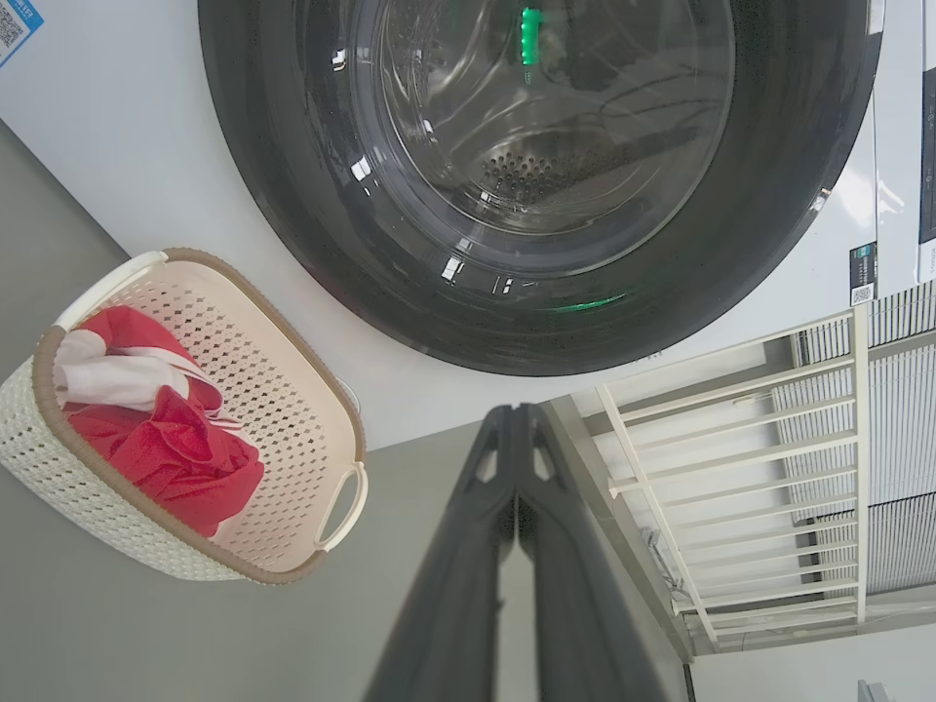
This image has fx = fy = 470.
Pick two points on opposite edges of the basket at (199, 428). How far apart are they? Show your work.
Real span ≈ 25.9 cm
Edge pixels: (104, 540), (289, 324)
Apparent span = √((289 − 104)² + (540 − 324)²) = 284 px
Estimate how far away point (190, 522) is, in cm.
41.1
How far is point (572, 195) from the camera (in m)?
0.456
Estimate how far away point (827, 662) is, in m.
2.426
